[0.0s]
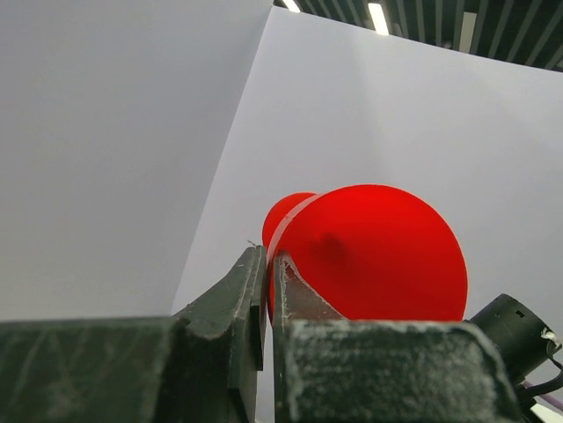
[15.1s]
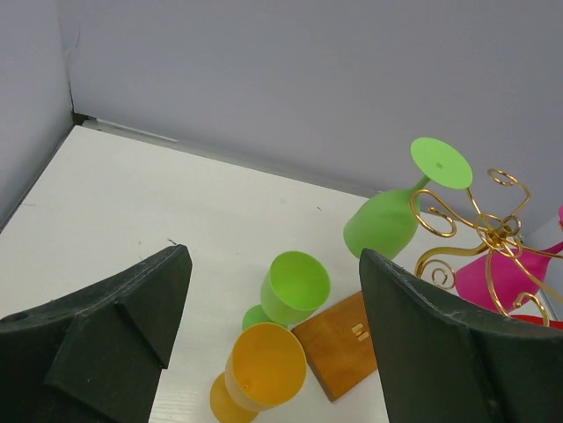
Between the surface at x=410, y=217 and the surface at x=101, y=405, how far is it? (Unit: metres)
0.391
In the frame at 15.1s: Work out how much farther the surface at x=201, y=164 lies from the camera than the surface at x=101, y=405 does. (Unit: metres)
0.660
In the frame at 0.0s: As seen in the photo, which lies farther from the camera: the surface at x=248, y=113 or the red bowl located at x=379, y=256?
surface at x=248, y=113
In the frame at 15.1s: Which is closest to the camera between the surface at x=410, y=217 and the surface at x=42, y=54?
surface at x=410, y=217
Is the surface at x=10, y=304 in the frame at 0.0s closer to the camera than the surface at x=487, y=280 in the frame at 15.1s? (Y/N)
N
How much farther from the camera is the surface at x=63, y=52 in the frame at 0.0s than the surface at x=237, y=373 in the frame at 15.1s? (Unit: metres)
0.078
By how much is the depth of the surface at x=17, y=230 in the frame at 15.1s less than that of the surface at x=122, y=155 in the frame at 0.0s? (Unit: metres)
0.112
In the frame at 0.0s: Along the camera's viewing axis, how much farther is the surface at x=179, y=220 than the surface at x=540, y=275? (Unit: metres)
0.186
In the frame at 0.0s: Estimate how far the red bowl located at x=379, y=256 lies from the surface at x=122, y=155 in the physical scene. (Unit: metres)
0.615
